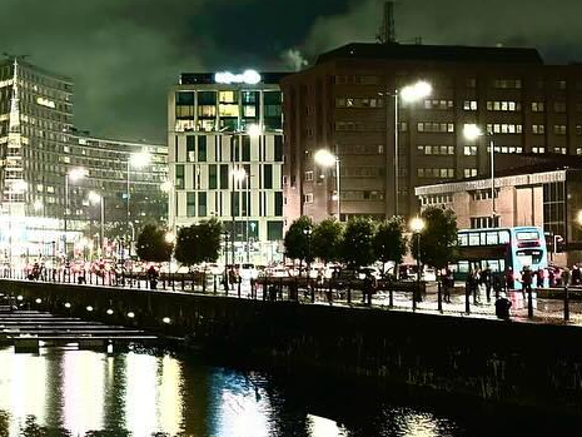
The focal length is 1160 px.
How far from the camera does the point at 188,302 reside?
214ft

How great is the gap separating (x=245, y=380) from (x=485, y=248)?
26594 mm

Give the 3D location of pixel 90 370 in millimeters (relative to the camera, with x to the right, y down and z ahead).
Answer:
(-8537, 6496, 49322)

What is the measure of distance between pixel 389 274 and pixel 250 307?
1649 cm

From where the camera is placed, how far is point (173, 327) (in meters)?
67.5

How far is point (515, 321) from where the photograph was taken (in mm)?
38221

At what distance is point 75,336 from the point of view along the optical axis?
64025mm

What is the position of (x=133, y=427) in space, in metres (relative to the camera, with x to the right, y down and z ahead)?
(-4.40, 5.91, 32.48)

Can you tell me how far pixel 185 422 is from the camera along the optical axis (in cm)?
3422

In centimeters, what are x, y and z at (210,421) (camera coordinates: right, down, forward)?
(-236, 609, 3484)

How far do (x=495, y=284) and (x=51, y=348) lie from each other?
2212 centimetres

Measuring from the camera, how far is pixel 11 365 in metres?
50.9

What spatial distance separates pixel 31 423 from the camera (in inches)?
1283

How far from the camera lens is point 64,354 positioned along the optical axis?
56768mm

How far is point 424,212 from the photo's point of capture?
75120 mm
